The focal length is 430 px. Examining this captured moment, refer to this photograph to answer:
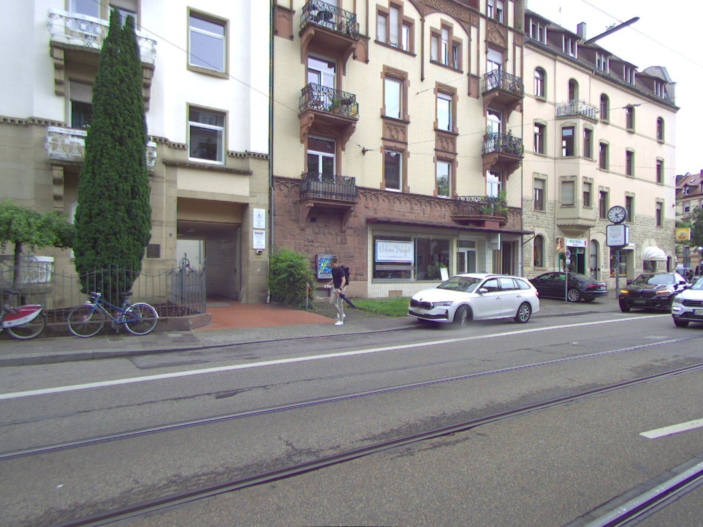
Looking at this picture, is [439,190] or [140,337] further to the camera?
[439,190]

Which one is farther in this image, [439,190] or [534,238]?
[534,238]

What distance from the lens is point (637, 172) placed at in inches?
1378

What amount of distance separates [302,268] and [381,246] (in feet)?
21.6

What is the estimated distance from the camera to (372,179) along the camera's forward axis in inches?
819

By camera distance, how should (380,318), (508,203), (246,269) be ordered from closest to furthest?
(380,318) → (246,269) → (508,203)

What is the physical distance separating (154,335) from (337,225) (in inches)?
455

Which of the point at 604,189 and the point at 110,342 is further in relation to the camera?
the point at 604,189

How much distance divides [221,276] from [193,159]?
7.50m

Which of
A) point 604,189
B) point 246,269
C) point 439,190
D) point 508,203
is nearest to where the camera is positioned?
point 246,269

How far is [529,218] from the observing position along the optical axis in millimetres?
27269

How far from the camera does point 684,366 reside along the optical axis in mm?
6600

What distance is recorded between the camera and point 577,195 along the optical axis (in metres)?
28.2

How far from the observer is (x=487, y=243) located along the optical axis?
82.2 ft

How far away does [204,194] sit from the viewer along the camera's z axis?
649 inches

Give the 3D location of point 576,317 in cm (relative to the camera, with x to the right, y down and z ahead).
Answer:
(708, 164, 1361)

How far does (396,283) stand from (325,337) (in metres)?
12.4

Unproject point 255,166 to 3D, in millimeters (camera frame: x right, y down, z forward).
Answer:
(-3876, -3738, 17382)

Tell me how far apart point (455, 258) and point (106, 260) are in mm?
20804

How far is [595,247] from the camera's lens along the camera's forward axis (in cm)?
3158

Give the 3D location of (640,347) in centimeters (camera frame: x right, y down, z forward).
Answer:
(566, 157, 844)

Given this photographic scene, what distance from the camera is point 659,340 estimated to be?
29.6 ft

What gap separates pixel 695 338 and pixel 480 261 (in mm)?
15954
